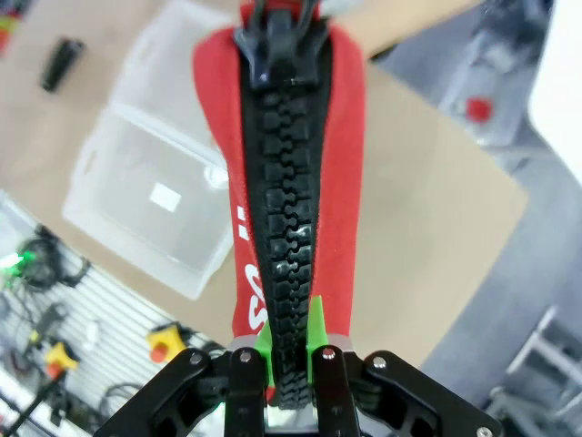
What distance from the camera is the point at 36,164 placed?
533mm

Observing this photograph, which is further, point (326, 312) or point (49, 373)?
point (49, 373)

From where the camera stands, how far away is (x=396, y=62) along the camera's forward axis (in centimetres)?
132.5

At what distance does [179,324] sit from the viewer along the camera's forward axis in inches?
29.13

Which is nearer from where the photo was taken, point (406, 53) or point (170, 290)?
point (170, 290)

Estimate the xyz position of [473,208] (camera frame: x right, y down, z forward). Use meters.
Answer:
(0.355, -0.032, 0.578)

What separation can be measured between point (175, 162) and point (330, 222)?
474 mm

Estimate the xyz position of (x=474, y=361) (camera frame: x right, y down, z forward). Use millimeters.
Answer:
(1093, 822, 1644)

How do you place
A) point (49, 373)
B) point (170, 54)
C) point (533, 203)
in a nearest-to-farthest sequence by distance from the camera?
point (170, 54) → point (49, 373) → point (533, 203)

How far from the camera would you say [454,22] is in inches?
50.68

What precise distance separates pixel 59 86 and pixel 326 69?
0.674m

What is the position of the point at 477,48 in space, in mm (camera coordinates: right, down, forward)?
(912, -860, 1271)

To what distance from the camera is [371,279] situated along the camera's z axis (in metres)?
0.598

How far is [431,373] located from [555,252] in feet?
3.461

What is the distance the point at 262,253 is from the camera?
0.333 ft

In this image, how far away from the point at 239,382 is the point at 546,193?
6.604 feet

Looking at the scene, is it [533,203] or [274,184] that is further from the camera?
[533,203]

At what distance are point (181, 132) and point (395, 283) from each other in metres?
0.478

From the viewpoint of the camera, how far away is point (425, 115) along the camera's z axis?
0.543 m

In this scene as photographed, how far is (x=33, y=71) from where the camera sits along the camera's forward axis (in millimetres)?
494

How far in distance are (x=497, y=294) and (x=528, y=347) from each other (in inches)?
22.45

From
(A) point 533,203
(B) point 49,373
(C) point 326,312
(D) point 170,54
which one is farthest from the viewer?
(A) point 533,203

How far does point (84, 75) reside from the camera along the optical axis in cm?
50.6
